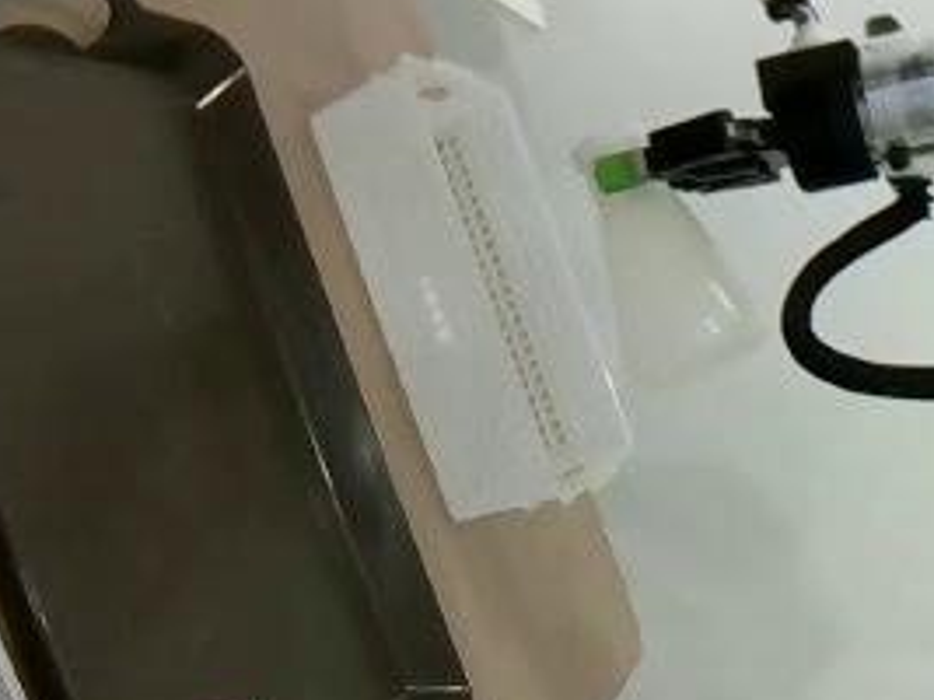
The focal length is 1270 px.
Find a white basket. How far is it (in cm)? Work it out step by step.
Location: (487, 323)
Endpoints: (393, 67), (550, 498)
Size in the image = √((550 − 393)² + (498 − 67)²) = 459 px
Actual size ≈ 27.1 cm
Distance = focal length × actual size ÷ size in the image = 1270 × 27.1 ÷ 459 = 75.0 cm
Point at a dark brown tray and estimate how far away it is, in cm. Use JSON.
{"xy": [183, 516], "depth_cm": 49.9}
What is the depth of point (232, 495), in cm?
53.9
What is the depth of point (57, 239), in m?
0.477
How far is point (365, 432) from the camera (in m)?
0.640
